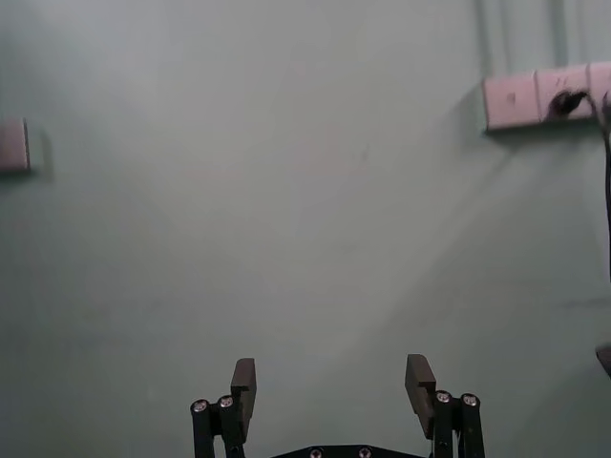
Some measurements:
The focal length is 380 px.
Input: Pixel 549,354 is how far from the camera? Use millimeters. Tell me briefly.
Output: Seen from the camera, pixel 549,354 lies at a depth of 637 mm.
Input: Check whether the distance from the camera to the black plug at pixel 568,102 exceeds 400 mm. Yes or no?
Output: Yes
Input: Estimate depth: pixel 166,26. Use millimeters. Tell me briefly.
Output: Relative to the camera, pixel 166,26 sits at a depth of 674 mm.
